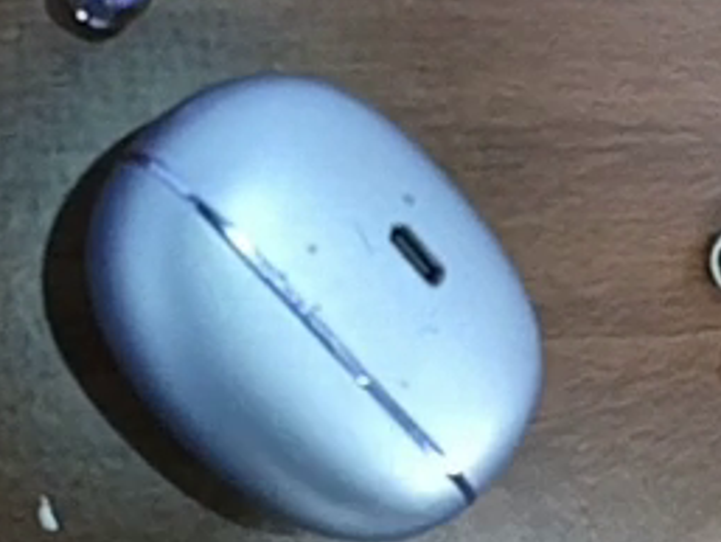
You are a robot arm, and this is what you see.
What's the front-to-back distance from the spot at pixel (x=422, y=161) to the spot at pixel (x=374, y=1), relative to the camera? Report lengths in m. Use a full sentence. Taking the spot at pixel (x=422, y=161) as the reference, the spot at pixel (x=374, y=1) is farther away by 0.025 meters.
distance camera the spot at pixel (x=343, y=29)
Report lengths in m. Use a full sentence. The distance between the lens and the spot at pixel (x=343, y=29) is 0.140 meters.
Say which is more distant from the camera: the spot at pixel (x=332, y=377) or the spot at pixel (x=657, y=276). Use a full sentence. Of the pair the spot at pixel (x=332, y=377) and the spot at pixel (x=657, y=276), the one farther out is the spot at pixel (x=657, y=276).
How far away from the viewer does the spot at pixel (x=691, y=436) sit? Report lengths in m. Use a full sentence. The spot at pixel (x=691, y=436) is at a depth of 0.165 meters.
From where this photo was taken, how far away is the spot at pixel (x=51, y=40)? Report lengths in m. Use a full sentence. From the viewpoint of this photo, the spot at pixel (x=51, y=40) is 0.121 meters away.
